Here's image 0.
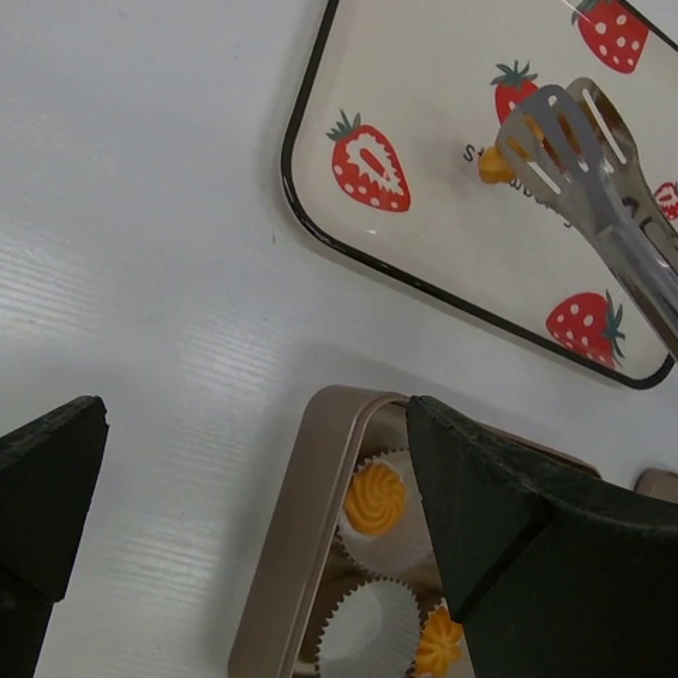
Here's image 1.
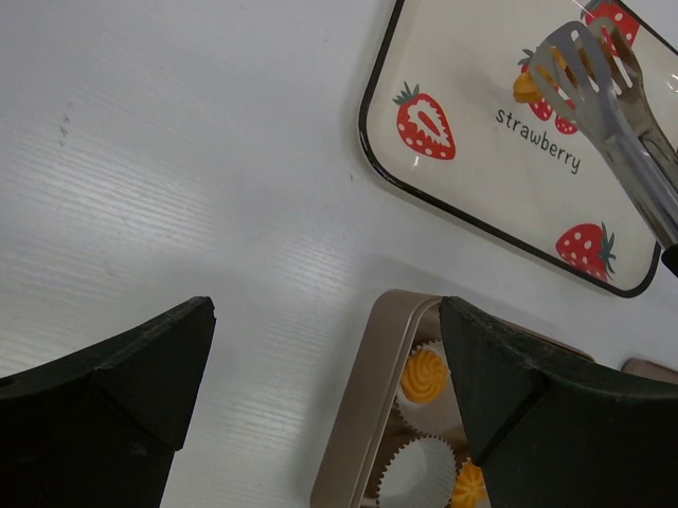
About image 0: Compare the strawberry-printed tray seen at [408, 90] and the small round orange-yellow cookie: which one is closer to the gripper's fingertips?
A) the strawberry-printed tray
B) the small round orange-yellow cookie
B
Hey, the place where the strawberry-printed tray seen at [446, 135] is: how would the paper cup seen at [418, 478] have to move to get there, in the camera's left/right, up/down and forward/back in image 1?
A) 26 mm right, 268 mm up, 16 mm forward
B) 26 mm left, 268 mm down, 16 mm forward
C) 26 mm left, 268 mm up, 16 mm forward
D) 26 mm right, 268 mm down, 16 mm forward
A
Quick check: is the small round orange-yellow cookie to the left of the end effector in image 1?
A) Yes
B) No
B
